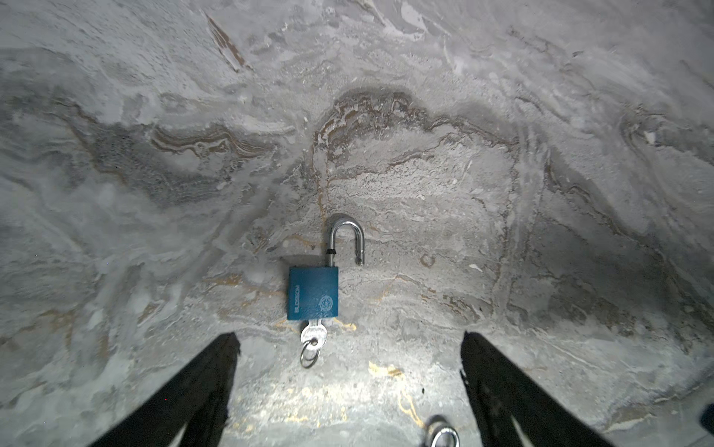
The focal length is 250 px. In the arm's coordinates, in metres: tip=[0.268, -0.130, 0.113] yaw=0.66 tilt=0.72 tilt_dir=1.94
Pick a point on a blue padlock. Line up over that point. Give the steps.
Blue padlock: pixel (313, 292)
Going straight down, the gripper lands at: (318, 313)
Error right in the image ≈ -0.004 m
Error up in the image ≈ 0.013 m
Image right, in the arm's axes = (cos(yaw), sin(yaw)) = (cos(0.66), sin(0.66)) = (0.790, 0.613)
Image up, in the arm's axes = (-sin(yaw), cos(yaw)) = (-0.613, 0.790)
Move = error right · image right + error up · image up = -0.004 · (0.790, 0.613) + 0.013 · (-0.613, 0.790) = (-0.011, 0.008) m
Goal = tip + move = (0.268, -0.130) + (-0.011, 0.008) = (0.257, -0.122) m
Distance to move = √((-0.011)² + 0.008²) = 0.014 m
Lined up to begin with (within 0.02 m)? 0.014 < 0.02, so yes
